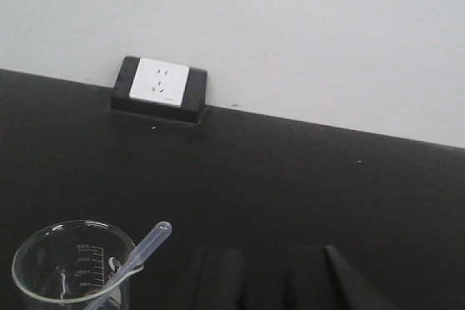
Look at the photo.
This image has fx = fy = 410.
Query: Measured side to side, is the wall socket seen at [160, 81] larger than 7.8 inches? Return a boolean.
Result: False
Query: From where this photo was taken, how far away is the wall socket seen at [160, 81]? Measure in inches. A rough figure will do.
Result: 28
